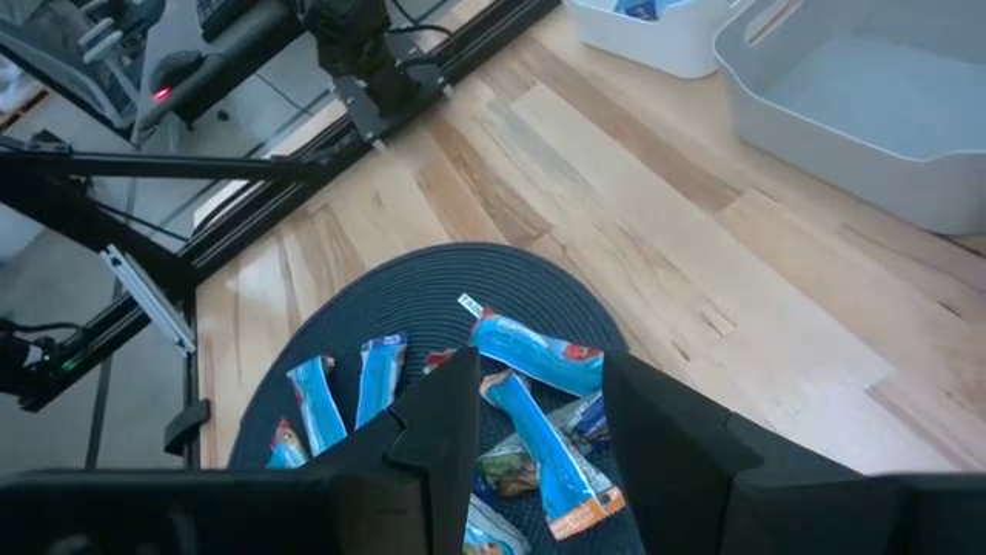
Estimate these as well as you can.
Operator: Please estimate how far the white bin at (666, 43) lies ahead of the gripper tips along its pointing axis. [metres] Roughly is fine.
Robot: 0.38
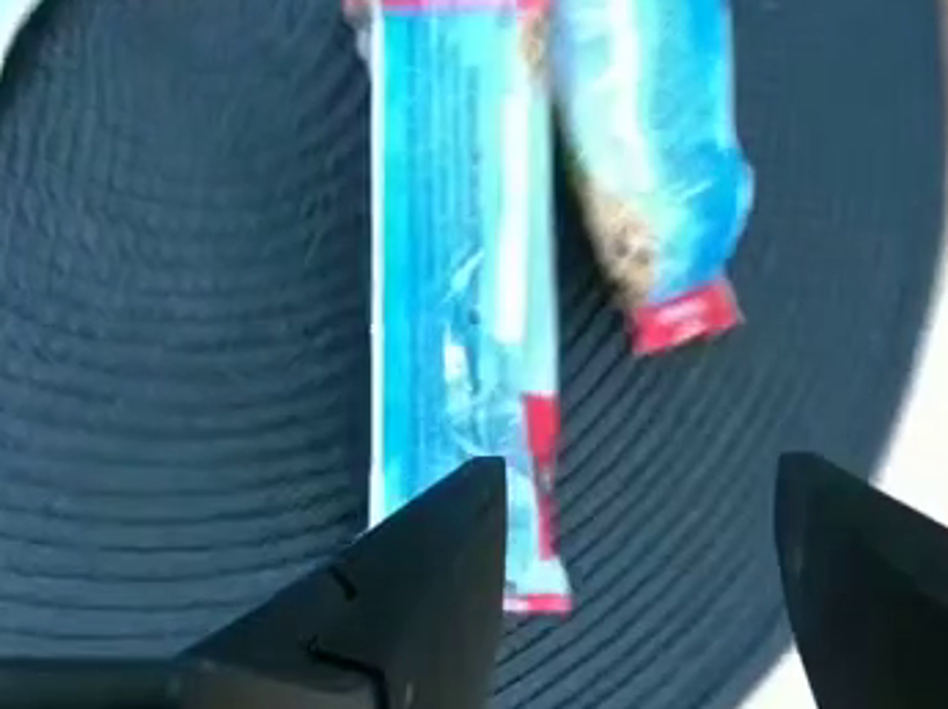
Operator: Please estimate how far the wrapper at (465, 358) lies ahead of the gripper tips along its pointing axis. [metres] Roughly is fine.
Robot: 0.06
